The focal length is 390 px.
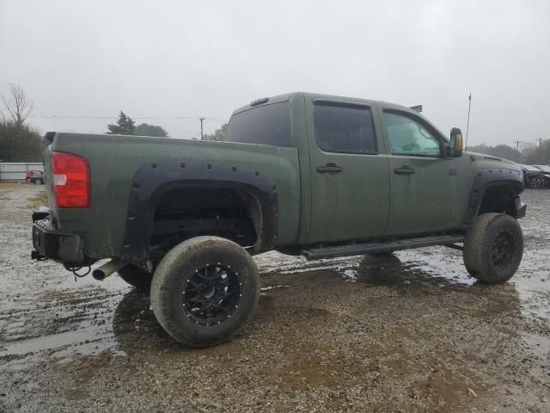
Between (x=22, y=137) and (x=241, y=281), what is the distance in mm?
47205

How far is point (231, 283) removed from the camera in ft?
9.55

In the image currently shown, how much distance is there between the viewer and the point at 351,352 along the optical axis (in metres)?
2.76

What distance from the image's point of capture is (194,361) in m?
2.62

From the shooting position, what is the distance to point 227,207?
338 cm

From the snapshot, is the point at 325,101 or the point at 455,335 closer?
the point at 455,335

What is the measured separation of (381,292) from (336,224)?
117 centimetres

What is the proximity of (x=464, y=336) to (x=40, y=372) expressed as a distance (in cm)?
302

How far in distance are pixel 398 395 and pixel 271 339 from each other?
1.04 m

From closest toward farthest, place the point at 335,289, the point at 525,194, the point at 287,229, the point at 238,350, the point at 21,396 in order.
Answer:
the point at 21,396, the point at 238,350, the point at 287,229, the point at 335,289, the point at 525,194

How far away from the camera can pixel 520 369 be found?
2.57 metres

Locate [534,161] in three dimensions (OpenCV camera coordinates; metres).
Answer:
(38.37, -6.66, 57.84)

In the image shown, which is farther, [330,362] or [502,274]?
[502,274]

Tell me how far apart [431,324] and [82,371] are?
266cm

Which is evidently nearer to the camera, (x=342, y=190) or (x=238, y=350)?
(x=238, y=350)

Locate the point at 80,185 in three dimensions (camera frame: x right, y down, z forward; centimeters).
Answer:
(-123, -13, 247)

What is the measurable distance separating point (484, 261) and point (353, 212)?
5.98 ft

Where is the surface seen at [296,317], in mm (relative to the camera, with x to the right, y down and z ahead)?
(184, 975, 3434)

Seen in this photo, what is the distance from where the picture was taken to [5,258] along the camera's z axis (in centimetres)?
550

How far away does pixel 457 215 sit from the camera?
430cm

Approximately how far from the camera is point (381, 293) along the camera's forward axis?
4148 mm

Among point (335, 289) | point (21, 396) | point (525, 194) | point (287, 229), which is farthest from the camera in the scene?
point (525, 194)

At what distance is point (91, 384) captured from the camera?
2.35m
